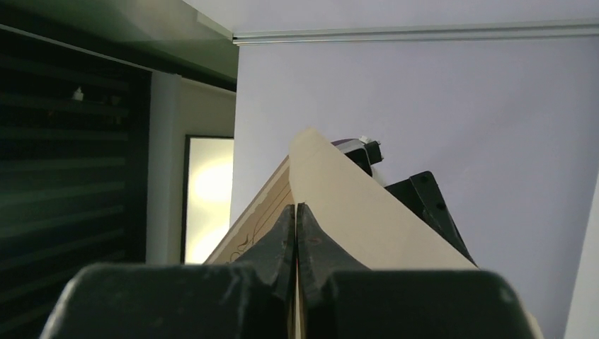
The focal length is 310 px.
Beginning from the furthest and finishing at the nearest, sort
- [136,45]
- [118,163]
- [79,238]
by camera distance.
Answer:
1. [118,163]
2. [79,238]
3. [136,45]

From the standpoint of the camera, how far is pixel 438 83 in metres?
0.770

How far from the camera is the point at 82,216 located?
1.798m

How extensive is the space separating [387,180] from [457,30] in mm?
408

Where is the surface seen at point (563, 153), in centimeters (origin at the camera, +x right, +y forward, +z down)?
(59.7, 67.5, -3.5)

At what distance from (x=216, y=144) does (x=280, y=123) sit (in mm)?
2096

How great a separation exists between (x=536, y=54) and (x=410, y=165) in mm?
374

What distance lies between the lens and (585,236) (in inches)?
24.82

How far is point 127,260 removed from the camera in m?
2.149

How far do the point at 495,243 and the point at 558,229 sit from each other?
13.1cm

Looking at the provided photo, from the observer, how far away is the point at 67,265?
5.737ft

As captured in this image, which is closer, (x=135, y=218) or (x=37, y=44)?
(x=37, y=44)

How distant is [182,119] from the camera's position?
2.258 metres

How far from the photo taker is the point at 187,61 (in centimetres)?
201.5

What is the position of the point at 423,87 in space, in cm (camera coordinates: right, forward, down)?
(32.2, 78.4, -21.4)

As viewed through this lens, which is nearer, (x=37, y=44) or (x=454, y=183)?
(x=454, y=183)

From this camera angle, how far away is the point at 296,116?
3.054 feet
